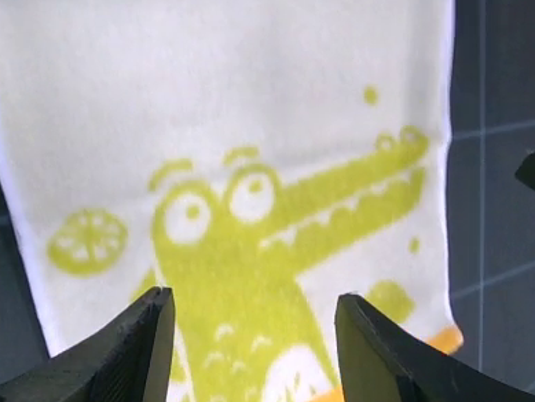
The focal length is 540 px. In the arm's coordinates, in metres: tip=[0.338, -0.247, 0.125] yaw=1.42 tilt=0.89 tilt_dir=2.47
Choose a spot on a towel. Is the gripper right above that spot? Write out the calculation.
Towel: pixel (224, 135)
Where the gripper would land: (127, 250)
Gap right in the picture ~ 0.048 m
Gap up in the picture ~ 0.051 m
Picture right, in the arm's axes = (cos(yaw), sin(yaw)) = (cos(1.42), sin(1.42)) = (0.150, 0.989)
Picture up, in the arm's axes = (-sin(yaw), cos(yaw)) = (-0.989, 0.150)
Move = gap right * picture right + gap up * picture up = 0.048 * (0.150, 0.989) + 0.051 * (-0.989, 0.150) = (-0.043, 0.055) m
Target = tip + move = (0.338, -0.247) + (-0.043, 0.055) = (0.295, -0.192) m
Distance to move = sqrt((-0.043)**2 + 0.055**2) = 0.070 m
Lined up (within 0.02 m)? 0.070 >= 0.02, so no
